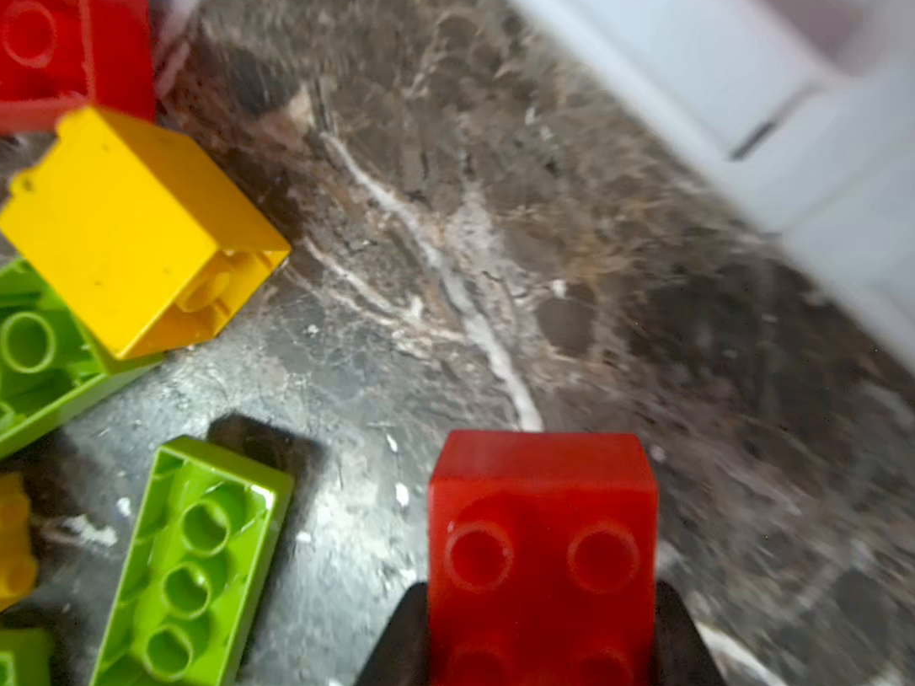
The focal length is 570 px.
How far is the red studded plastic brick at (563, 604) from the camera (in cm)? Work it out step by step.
Real span ≈ 3.0 cm
Endpoints: (429, 604), (653, 604)
Apparent span = 653 − 429 = 224 px
Distance from the camera = focal length × real span / apparent span = 570 × 3.0 / 224 = 7.6 cm
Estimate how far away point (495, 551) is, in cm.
7.6
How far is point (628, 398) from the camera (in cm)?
14.3
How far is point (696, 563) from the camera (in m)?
0.144
